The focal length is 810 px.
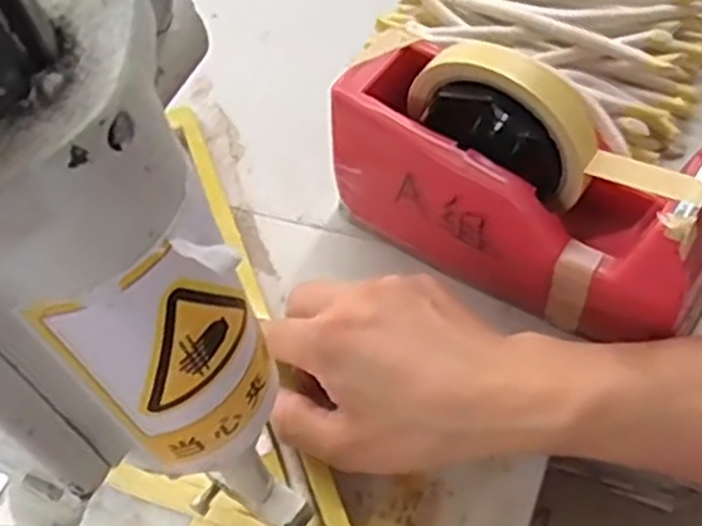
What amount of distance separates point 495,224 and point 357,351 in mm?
98

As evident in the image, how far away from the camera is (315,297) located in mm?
390

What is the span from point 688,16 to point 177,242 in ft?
1.369

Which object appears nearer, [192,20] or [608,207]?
[192,20]

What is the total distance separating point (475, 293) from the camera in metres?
0.433

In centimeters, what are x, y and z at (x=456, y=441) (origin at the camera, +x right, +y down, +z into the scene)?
(4.5, 7.6, 34.1)

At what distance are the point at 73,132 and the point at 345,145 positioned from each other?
282 mm

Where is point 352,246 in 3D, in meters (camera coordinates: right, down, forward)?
(0.001, -0.010, 0.470)

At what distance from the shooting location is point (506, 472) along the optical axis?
37.5 centimetres

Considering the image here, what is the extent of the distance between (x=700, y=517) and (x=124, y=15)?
14.75 inches

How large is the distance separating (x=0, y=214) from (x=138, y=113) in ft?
0.107

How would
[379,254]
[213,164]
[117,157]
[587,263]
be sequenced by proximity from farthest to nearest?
[213,164] > [379,254] > [587,263] > [117,157]

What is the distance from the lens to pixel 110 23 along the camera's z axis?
0.164m

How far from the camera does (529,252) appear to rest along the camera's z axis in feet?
1.284

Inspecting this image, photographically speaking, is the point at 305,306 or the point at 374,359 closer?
the point at 374,359

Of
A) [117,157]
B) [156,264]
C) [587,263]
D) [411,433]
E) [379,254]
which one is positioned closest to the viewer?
[117,157]

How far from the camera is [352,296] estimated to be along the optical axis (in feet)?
1.199

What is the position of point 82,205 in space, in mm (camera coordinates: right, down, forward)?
(-51, -11, 156)

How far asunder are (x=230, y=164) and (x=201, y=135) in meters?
0.030

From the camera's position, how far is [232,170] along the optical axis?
51.2 cm

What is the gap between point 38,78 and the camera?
15.3 centimetres

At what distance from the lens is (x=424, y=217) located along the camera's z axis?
0.425 metres
